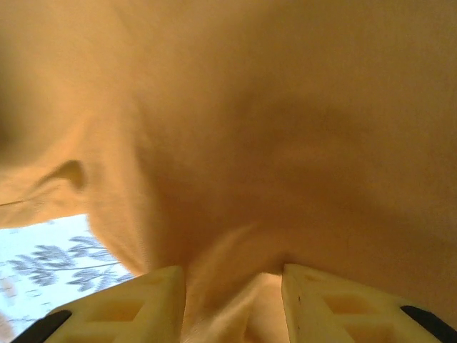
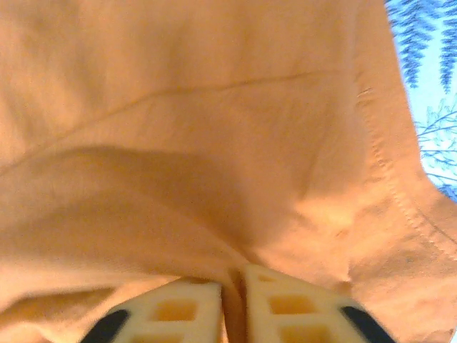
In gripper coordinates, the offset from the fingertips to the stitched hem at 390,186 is 8 cm right, 1 cm up and 5 cm forward.
